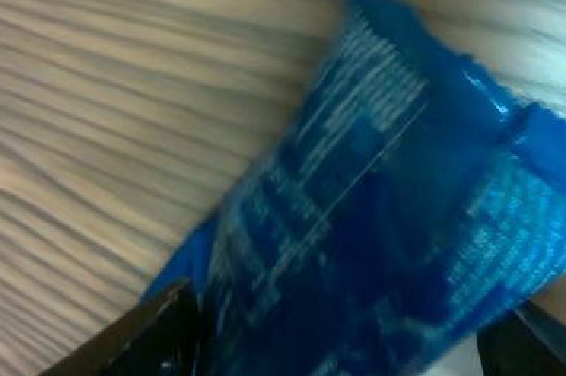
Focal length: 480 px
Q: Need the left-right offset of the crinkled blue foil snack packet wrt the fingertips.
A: Right 1.3 centimeters.
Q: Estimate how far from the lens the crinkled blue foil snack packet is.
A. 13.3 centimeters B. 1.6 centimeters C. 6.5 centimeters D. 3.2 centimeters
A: C
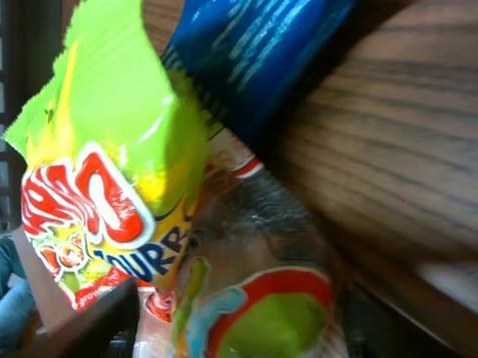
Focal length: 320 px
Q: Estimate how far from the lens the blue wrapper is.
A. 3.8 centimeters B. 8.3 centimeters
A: B
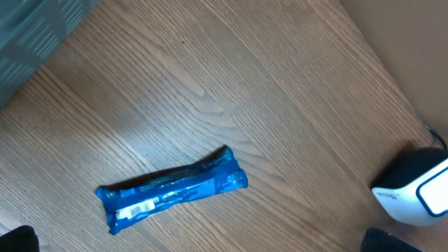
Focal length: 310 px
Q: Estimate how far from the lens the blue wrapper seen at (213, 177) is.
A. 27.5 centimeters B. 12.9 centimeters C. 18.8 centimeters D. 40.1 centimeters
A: D
